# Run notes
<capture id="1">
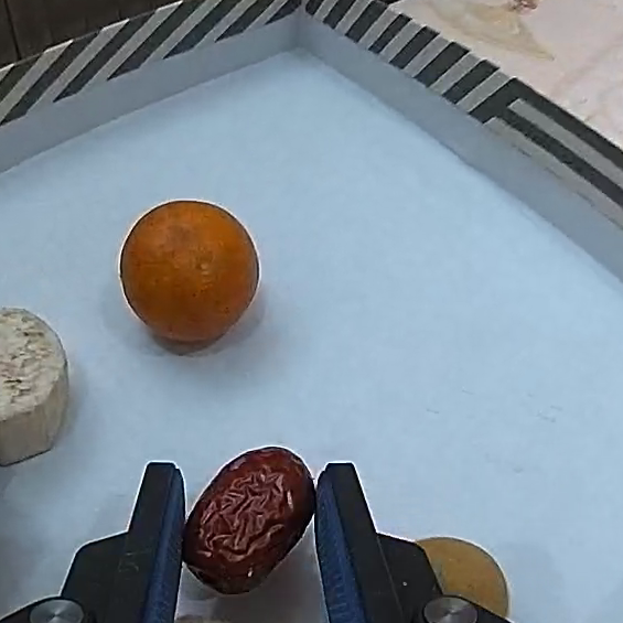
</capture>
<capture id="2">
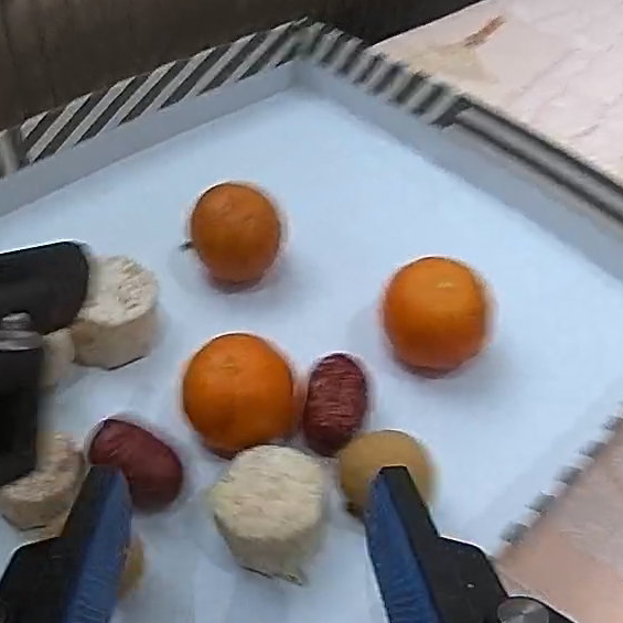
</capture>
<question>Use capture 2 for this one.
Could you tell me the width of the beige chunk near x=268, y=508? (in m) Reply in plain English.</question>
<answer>The real-world width of the beige chunk near x=268, y=508 is close to 0.029 metres.</answer>
